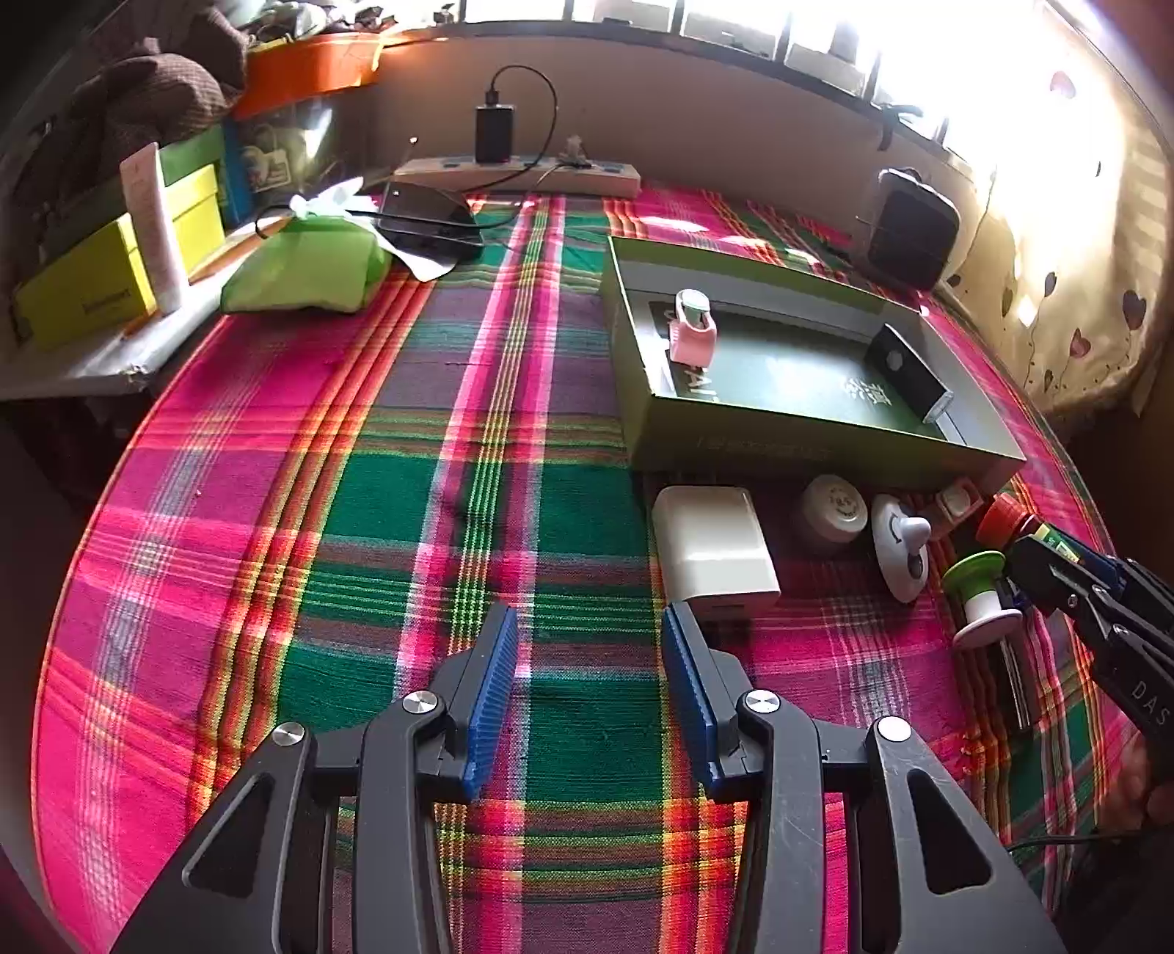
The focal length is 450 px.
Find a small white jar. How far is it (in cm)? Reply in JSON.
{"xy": [833, 505], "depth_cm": 14.6}
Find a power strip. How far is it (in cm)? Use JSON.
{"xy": [513, 172], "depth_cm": 35.8}
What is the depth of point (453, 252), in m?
0.25
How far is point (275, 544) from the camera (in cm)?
13.1
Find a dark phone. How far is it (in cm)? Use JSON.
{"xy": [430, 209], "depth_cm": 27.3}
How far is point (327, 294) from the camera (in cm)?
19.8
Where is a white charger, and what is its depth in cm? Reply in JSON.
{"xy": [712, 547], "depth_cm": 13.0}
